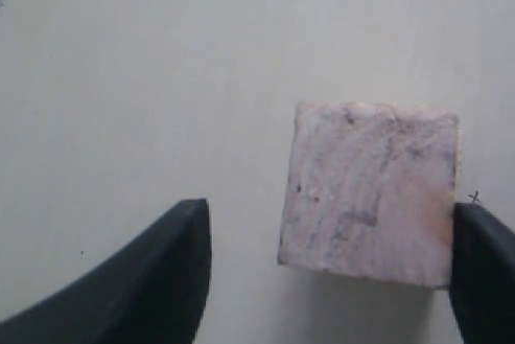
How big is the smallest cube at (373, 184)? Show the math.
True span ~ 4.0 cm
Opposite edges: (362, 276), (384, 104)
Span in pixels = sqrt((384 - 362)**2 + (276 - 104)**2) = 173 px
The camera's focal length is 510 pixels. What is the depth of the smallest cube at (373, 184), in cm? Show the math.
Depth = focal length * true span / span in pixels = 510 * 4.0 / 173 = 11.8 cm
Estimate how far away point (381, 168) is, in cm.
12.0
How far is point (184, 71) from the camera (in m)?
0.382
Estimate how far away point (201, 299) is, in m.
0.114
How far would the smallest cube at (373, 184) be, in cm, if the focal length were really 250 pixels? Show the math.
Depth = focal length * true span / span in pixels = 250 * 4.0 / 173 = 5.8 cm
